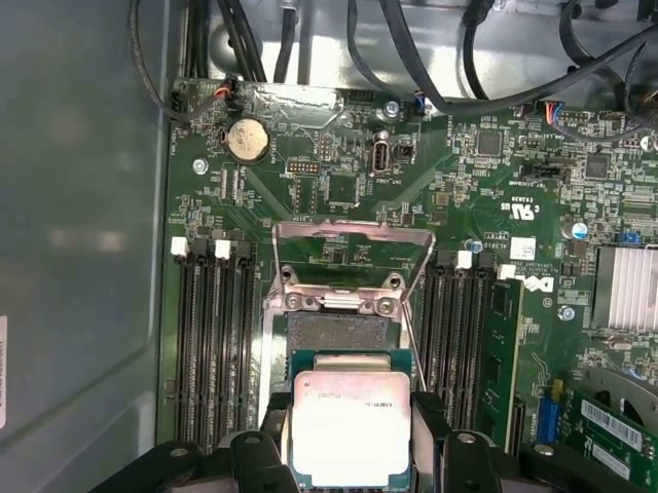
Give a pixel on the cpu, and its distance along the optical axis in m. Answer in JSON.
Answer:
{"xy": [350, 425], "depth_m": 0.148}

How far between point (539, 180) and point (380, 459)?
15.8cm

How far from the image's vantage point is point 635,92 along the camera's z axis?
21.9cm

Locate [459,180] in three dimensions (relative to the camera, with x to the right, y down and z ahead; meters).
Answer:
(0.068, -0.037, 0.211)

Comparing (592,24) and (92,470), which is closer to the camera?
(92,470)

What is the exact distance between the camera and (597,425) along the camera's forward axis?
17.8 cm

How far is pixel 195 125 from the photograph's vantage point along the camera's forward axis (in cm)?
20.5

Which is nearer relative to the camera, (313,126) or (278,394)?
(278,394)

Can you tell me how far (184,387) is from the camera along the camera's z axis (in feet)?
0.683

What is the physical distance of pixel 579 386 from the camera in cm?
19.6

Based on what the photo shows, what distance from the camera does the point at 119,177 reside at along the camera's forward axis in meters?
0.162

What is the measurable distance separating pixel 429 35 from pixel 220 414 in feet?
0.758

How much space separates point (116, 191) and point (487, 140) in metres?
0.177

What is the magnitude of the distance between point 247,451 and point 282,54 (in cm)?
19.5

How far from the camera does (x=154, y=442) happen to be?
0.213 m

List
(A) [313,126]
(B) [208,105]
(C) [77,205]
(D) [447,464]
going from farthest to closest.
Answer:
(A) [313,126]
(B) [208,105]
(C) [77,205]
(D) [447,464]

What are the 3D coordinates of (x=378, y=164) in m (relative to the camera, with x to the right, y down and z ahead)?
(0.025, -0.043, 0.199)

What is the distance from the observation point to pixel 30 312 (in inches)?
4.53

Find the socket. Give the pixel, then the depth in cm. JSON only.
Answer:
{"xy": [339, 329], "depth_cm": 20.9}
